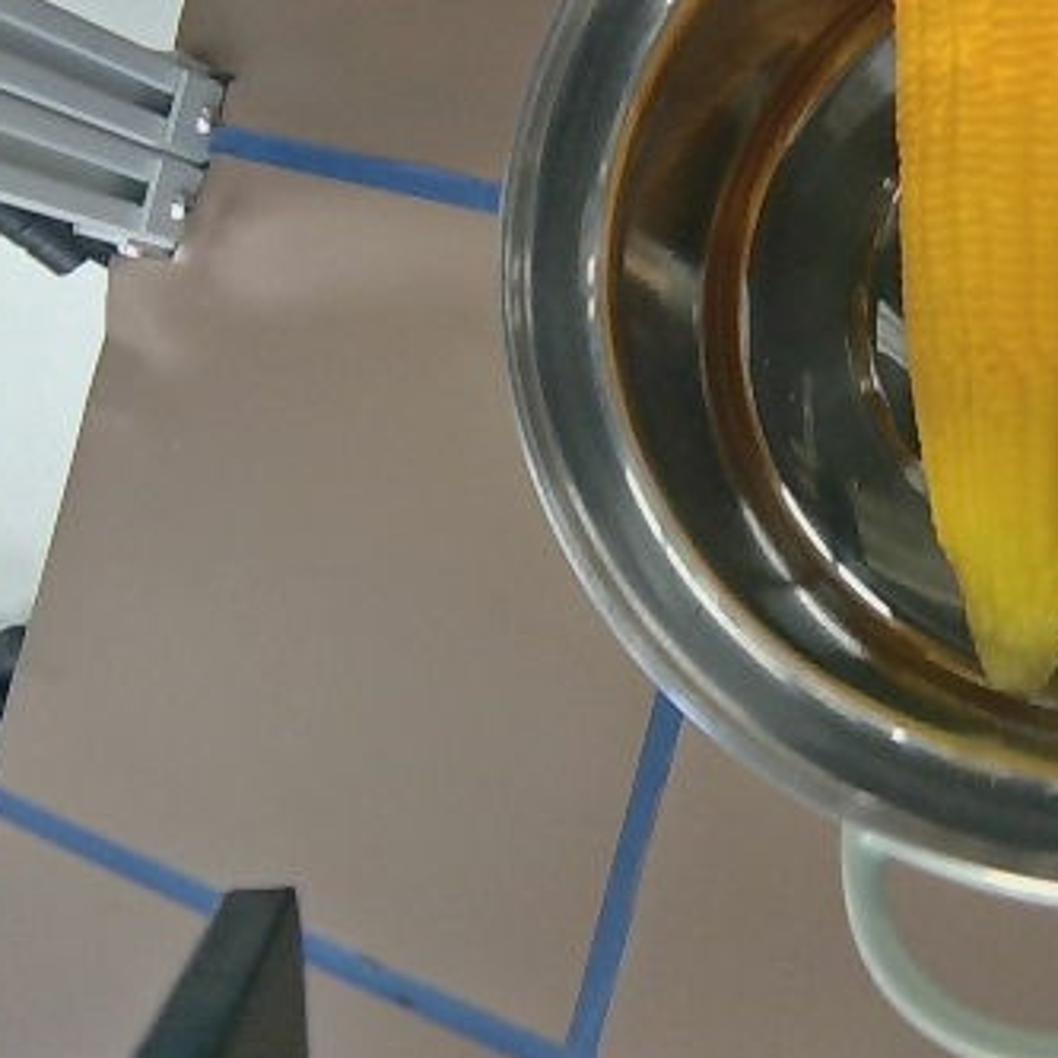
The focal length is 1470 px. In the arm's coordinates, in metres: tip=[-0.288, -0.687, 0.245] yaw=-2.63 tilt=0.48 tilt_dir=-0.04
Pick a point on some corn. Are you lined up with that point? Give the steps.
Corn: pixel (1015, 65)
Where the gripper would land: (958, 779)
Error right in the image ~ 0.013 m
Error up in the image ~ 0.143 m
Image right, in the arm's axes = (cos(yaw), sin(yaw)) = (cos(-2.63), sin(-2.63)) = (-0.872, -0.490)
Image up, in the arm's axes = (-sin(yaw), cos(yaw)) = (0.490, -0.872)
Move = error right * image right + error up * image up = 0.013 * (-0.872, -0.490) + 0.143 * (0.490, -0.872) = (0.059, -0.131) m
Target = tip + move = (-0.288, -0.687) + (0.059, -0.131) = (-0.229, -0.818) m
Distance to move = sqrt(0.059**2 + (-0.131)**2) = 0.144 m
Lined up (within 0.02 m)? 0.144 >= 0.02, so no
